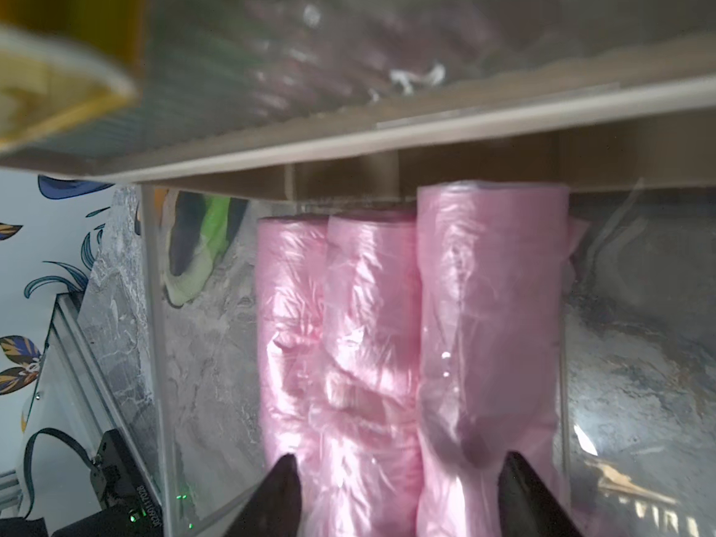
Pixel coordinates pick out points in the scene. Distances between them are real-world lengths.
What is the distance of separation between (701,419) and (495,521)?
125 mm

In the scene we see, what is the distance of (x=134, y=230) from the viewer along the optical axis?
0.461m

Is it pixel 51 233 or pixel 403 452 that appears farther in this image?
pixel 51 233

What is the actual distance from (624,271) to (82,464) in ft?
1.947

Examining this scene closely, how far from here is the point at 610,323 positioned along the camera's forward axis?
0.180 m

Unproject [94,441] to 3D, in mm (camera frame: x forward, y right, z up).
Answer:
(510, -290, -179)

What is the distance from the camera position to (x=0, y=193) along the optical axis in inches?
18.86

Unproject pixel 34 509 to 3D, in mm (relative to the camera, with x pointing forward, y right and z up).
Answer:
(625, -428, -299)

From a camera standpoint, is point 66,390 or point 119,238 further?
point 66,390

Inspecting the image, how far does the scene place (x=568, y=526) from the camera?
70mm

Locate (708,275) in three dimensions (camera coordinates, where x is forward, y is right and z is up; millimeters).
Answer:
(157, 146, -3)

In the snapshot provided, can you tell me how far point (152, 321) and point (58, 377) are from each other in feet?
0.777

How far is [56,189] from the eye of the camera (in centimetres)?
51.1

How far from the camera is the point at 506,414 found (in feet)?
0.334

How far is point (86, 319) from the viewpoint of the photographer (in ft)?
1.763

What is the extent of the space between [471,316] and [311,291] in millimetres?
57

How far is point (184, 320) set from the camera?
1.313ft

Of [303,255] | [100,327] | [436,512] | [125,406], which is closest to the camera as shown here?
[436,512]

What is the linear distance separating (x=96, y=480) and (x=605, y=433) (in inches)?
19.81

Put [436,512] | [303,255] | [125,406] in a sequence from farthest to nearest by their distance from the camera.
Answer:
[125,406] > [303,255] > [436,512]

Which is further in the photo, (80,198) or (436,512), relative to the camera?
(80,198)

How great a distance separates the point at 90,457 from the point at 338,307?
1.701 ft

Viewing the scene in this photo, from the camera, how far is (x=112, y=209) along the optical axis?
1.630 ft
